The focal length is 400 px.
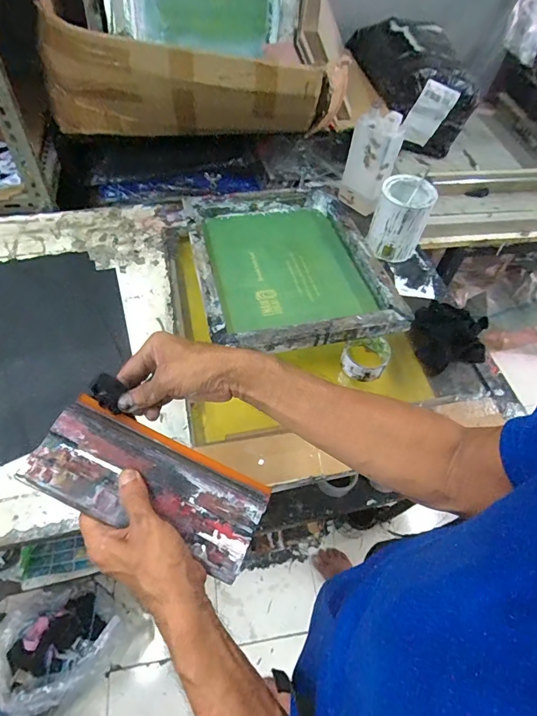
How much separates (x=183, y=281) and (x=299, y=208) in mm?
335

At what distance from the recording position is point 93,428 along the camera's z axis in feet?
1.256

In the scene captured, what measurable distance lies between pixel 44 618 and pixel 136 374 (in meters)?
0.999

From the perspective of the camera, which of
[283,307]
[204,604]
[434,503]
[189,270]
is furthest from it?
[189,270]

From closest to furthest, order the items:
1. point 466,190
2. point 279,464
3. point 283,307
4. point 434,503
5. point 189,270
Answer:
point 434,503, point 279,464, point 283,307, point 189,270, point 466,190

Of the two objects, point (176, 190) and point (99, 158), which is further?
point (176, 190)

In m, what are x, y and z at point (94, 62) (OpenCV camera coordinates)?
(-0.329, -0.559, 0.757)

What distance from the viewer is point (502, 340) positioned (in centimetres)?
168.5

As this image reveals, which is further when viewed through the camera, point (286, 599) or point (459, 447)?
point (286, 599)

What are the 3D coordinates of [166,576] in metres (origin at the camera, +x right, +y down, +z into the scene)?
(-0.081, 0.174, 0.319)

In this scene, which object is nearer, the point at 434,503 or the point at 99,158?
the point at 434,503

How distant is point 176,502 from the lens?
38.2 cm

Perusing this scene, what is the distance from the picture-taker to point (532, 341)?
1.715m

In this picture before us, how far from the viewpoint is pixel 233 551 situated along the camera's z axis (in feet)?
1.225

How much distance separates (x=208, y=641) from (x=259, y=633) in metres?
1.008

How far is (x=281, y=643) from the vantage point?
1135 mm

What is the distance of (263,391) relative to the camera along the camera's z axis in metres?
0.384

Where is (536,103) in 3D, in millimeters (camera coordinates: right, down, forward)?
(735, -698, 1100)

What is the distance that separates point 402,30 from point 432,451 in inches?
46.07

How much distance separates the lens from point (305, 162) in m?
1.124

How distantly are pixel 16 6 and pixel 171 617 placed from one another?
3.875 feet

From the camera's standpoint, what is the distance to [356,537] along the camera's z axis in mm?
1268

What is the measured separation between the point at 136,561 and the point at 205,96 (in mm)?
848
